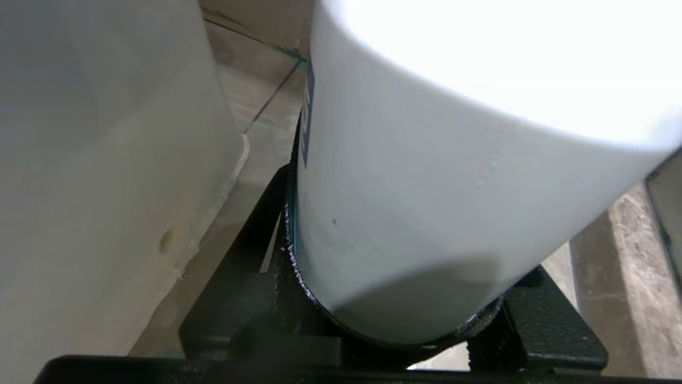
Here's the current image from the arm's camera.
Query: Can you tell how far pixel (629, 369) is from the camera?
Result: 22.9 centimeters
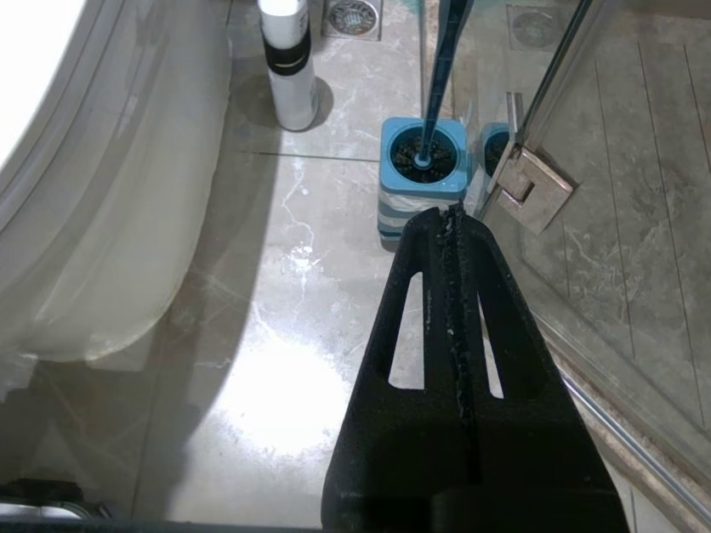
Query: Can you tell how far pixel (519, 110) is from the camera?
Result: 44.8 centimeters
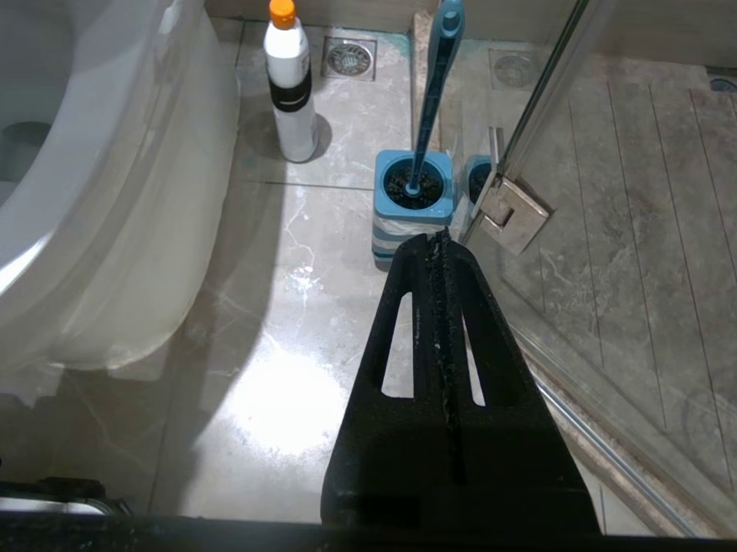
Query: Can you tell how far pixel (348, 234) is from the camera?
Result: 78.9 centimeters
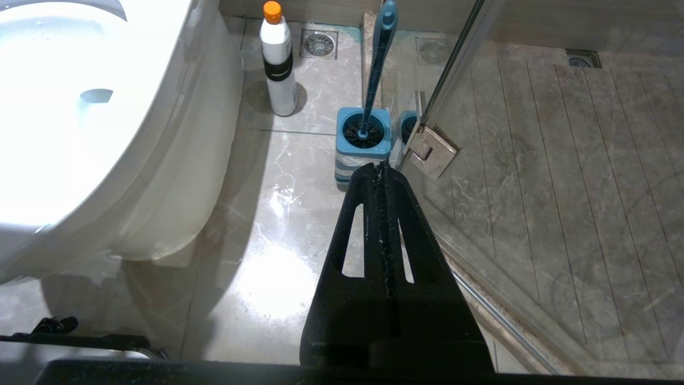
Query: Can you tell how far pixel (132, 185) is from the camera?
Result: 39.0 centimeters
